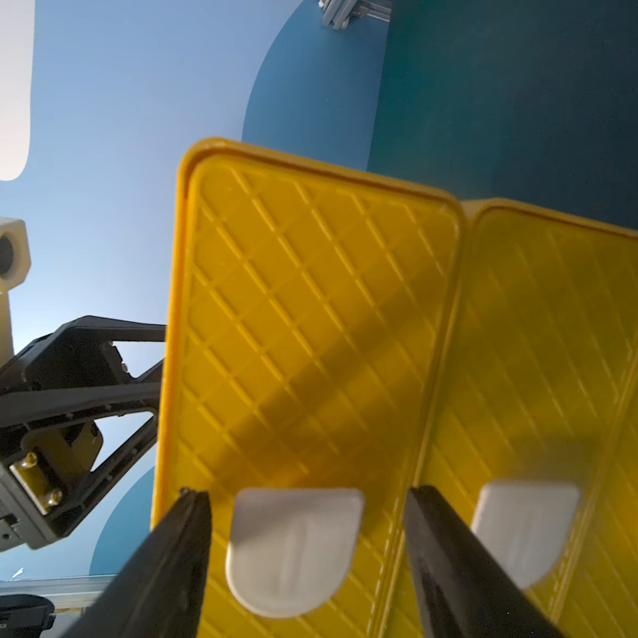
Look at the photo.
fingertips → the drawer at (312, 315):
5.0 cm
